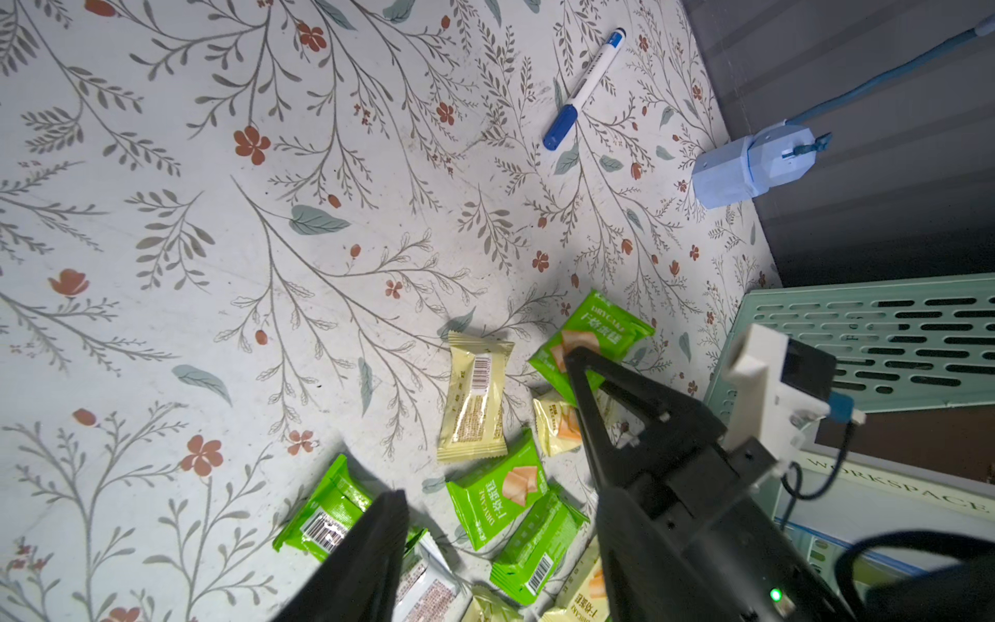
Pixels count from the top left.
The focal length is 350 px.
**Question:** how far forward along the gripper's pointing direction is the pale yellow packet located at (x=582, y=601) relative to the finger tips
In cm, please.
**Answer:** 9.3 centimeters

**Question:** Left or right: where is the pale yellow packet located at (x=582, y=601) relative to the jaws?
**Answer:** right

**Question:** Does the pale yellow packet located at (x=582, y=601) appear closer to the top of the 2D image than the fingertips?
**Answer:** no

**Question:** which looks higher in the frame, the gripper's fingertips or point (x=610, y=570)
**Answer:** the gripper's fingertips

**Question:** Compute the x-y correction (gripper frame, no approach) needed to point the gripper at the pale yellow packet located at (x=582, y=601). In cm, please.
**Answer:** 7.1 centimeters to the right and 24.2 centimeters down

